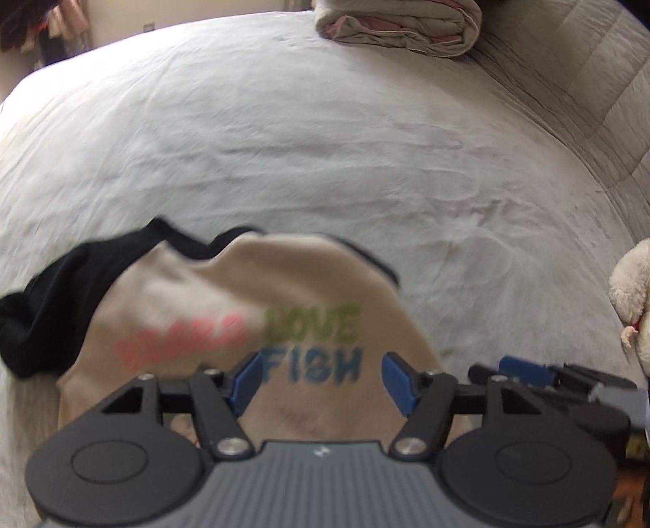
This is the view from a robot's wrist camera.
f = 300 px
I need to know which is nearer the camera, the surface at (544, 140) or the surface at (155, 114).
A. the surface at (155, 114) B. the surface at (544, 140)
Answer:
A. the surface at (155, 114)
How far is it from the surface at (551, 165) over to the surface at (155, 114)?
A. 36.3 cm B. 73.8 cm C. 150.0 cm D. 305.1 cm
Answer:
B. 73.8 cm
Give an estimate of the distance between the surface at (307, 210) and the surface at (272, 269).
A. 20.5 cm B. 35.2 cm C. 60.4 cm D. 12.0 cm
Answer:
D. 12.0 cm
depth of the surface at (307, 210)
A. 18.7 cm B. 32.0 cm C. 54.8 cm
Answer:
B. 32.0 cm
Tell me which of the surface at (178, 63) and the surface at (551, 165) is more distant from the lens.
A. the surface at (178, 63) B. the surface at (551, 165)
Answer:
A. the surface at (178, 63)
